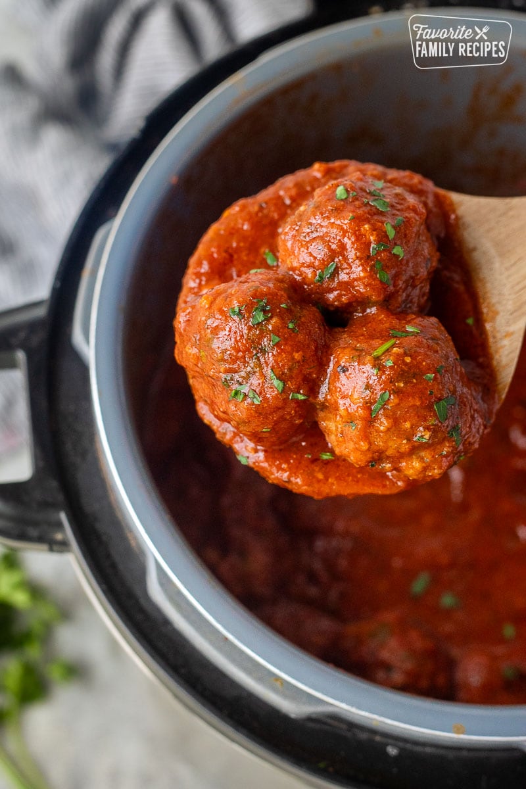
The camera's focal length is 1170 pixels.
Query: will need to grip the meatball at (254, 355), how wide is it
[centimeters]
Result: 4.0
